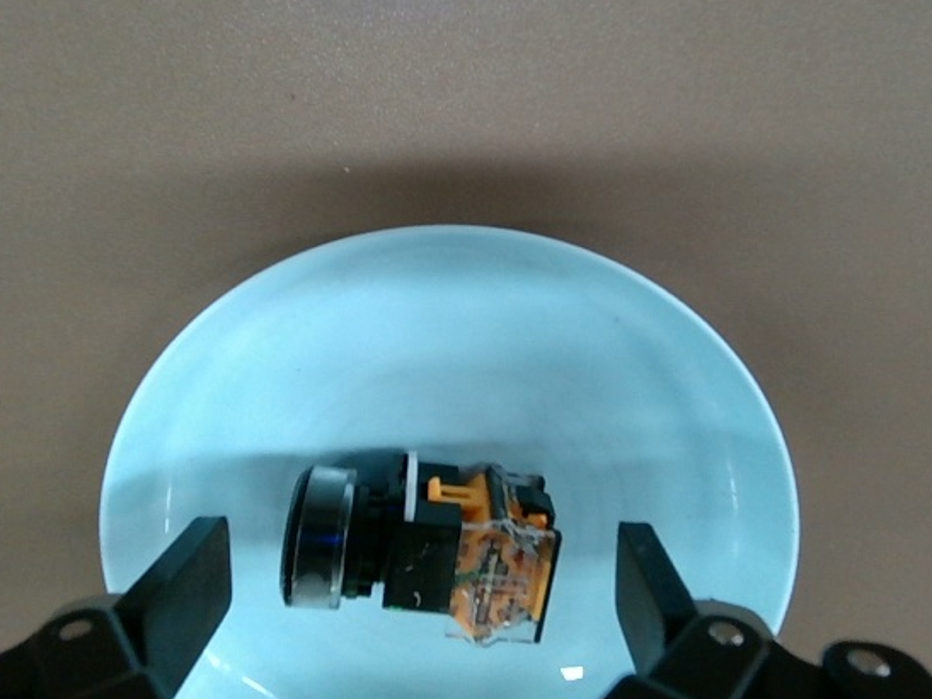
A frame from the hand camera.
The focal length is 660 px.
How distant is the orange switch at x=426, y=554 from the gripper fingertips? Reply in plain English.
Distance from the claw tips to the orange switch at x=426, y=554 is estimated at 0.7 centimeters.

